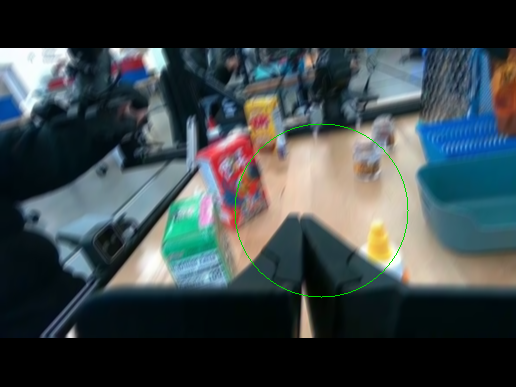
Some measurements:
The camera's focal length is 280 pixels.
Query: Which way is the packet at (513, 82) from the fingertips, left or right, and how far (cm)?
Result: 29.5 centimeters right.
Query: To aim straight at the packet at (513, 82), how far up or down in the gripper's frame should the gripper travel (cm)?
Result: 4.7 centimeters up.
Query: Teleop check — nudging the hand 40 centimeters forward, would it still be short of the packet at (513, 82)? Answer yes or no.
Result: No.
